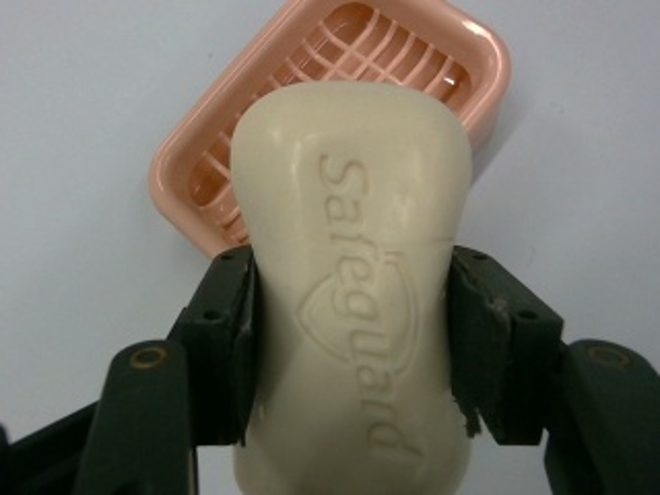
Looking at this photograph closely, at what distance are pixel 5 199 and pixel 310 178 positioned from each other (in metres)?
0.201

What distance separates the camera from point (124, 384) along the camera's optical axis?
2.39 inches

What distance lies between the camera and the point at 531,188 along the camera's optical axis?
17.2 centimetres

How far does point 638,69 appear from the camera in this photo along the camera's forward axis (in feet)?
0.573

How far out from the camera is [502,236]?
0.171 m

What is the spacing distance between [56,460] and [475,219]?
0.498 ft

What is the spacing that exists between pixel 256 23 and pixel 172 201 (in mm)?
101

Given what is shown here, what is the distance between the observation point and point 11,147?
0.214 metres

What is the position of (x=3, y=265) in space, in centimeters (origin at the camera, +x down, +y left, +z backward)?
(0.8, 15.3, -20.3)

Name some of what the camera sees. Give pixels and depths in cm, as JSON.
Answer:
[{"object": "soap dish", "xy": [479, 60], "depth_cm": 15.2}]

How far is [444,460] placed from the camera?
3.35 inches

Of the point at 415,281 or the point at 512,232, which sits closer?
the point at 415,281

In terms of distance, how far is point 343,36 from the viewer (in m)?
0.178

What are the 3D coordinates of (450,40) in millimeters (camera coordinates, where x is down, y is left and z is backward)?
(-73, -42, -158)

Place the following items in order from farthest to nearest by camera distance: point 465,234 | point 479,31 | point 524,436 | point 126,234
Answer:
point 126,234
point 465,234
point 479,31
point 524,436

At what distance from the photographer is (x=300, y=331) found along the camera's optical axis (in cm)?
8.2

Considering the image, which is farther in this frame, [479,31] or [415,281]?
[479,31]

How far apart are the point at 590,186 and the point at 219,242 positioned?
138mm
